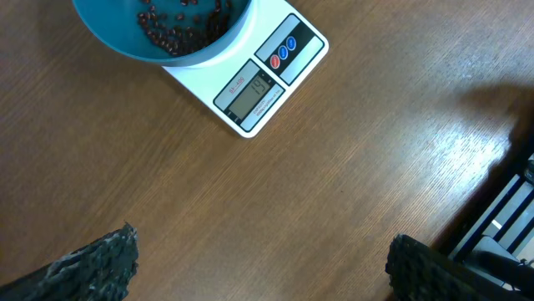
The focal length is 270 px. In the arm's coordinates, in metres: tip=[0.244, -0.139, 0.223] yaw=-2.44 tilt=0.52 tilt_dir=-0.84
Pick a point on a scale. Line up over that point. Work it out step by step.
Scale: pixel (244, 83)
Spot straight below the gripper: (270, 192)
Gap right in the picture: about -0.031 m
Gap up in the picture: about 0.127 m
Picture right, in the arm's axes = (cos(yaw), sin(yaw)) = (cos(-2.44), sin(-2.44)) = (-0.764, -0.645)
Picture up, in the arm's axes = (-sin(yaw), cos(yaw)) = (0.645, -0.764)
Move = gap right * picture right + gap up * picture up = -0.031 * (-0.764, -0.645) + 0.127 * (0.645, -0.764) = (0.106, -0.077) m
Target = tip + move = (0.244, -0.139) + (0.106, -0.077) = (0.350, -0.216) m
Length of the move = sqrt(0.106^2 + (-0.077)^2) = 0.131 m
Lined up to begin with (within 0.02 m)? 0.131 >= 0.02, so no
